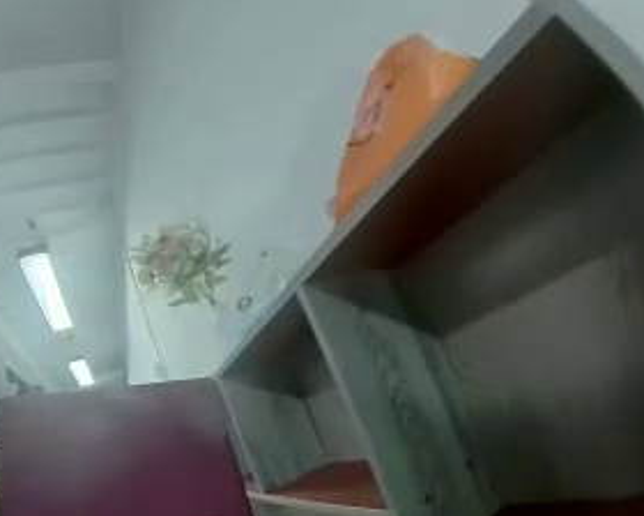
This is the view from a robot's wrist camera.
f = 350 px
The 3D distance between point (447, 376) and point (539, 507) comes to 15.4 cm.
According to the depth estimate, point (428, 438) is 28.1 cm from the camera.
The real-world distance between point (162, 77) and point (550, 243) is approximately 100.5 cm.
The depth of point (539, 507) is 24.9 cm.
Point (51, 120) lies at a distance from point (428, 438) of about 217.4 cm.
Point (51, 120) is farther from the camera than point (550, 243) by 128.4 cm.
